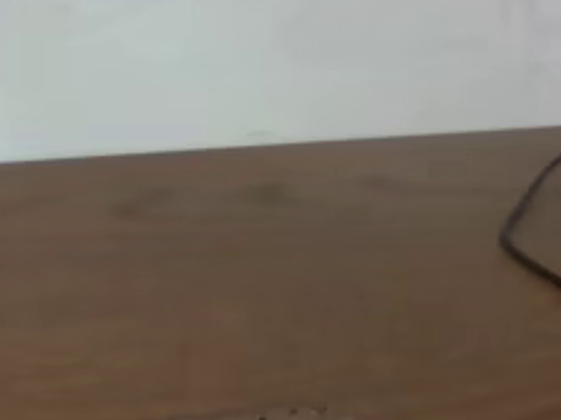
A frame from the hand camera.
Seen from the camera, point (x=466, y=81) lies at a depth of 65cm.
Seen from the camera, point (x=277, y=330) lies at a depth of 42cm.
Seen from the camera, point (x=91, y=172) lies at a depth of 59cm.
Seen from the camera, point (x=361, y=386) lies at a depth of 39cm.
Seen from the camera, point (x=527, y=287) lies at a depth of 47cm.
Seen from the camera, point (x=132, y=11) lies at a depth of 57cm.
